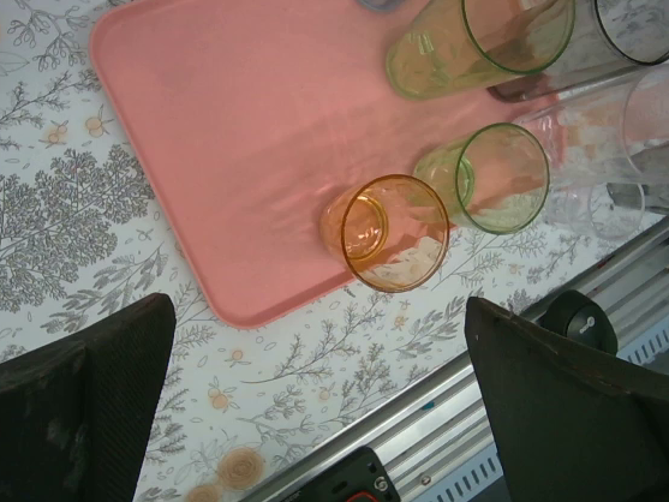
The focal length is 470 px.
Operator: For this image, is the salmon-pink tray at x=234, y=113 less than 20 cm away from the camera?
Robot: no
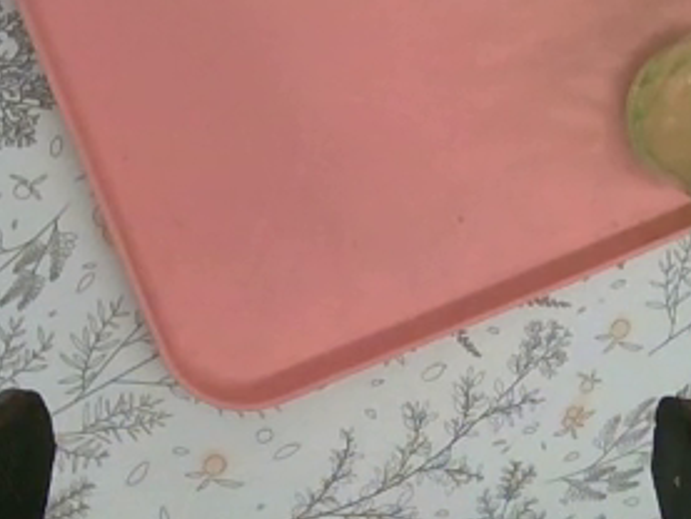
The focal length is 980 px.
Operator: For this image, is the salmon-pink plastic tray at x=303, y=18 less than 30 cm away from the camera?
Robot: no
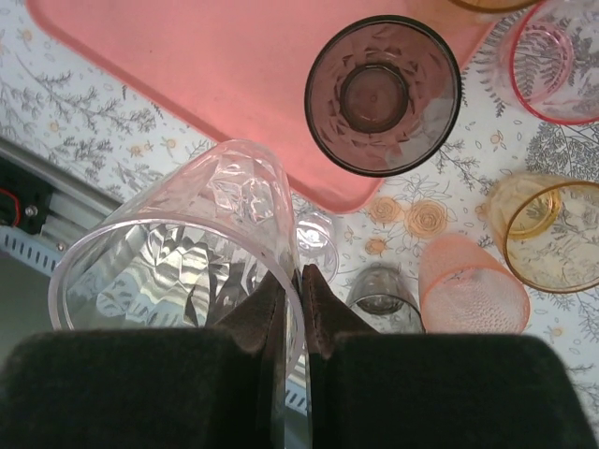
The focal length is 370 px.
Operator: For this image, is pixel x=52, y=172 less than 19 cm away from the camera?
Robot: no
